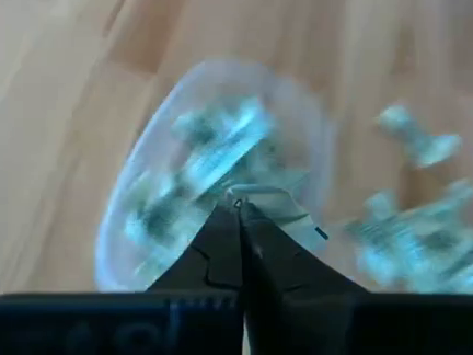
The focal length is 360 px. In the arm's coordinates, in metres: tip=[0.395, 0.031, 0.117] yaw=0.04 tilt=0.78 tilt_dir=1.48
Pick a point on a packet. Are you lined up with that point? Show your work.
Packet: at (276, 193)
Going straight down, the gripper lands at: (201, 270)
Offset right in the picture ≈ 0.042 m
Offset up in the picture ≈ 0.042 m
Picture right, in the arm's axes = (cos(yaw), sin(yaw)) = (cos(0.04), sin(0.04)) = (0.999, 0.040)
Picture up, in the arm's axes = (-sin(yaw), cos(yaw)) = (-0.040, 0.999)
Move = offset right × picture right + offset up × picture up = 0.042 × (0.999, 0.040) + 0.042 × (-0.040, 0.999) = (0.040, 0.044) m
Target = tip + move = (0.395, 0.031) + (0.040, 0.044) = (0.435, 0.075) m
Length of the move = √(0.040² + 0.044²) = 0.059 m
Lined up (within 0.02 m)? 0.059 ≥ 0.02, so no
